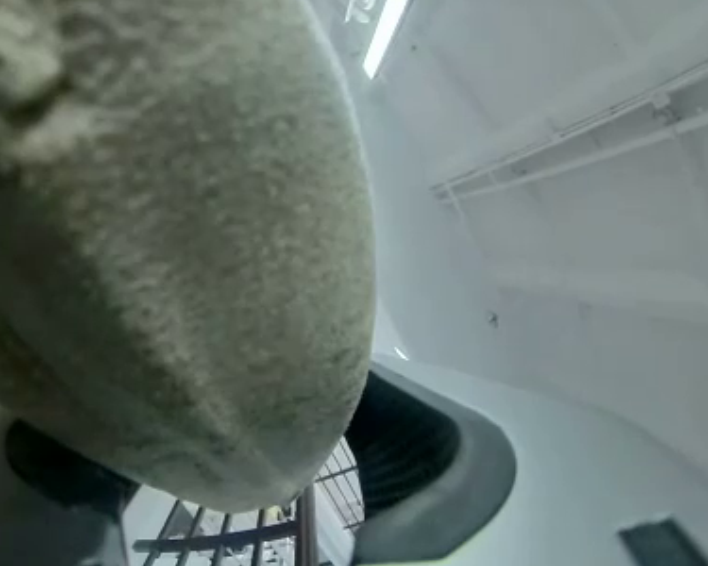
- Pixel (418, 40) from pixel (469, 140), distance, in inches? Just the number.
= 48.9
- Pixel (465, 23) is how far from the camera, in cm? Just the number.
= 201.2
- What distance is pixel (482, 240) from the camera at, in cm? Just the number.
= 430.1
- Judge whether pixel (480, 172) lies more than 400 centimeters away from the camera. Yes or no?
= no
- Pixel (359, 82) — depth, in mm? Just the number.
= 3780
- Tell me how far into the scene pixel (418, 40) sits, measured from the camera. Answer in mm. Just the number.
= 2550
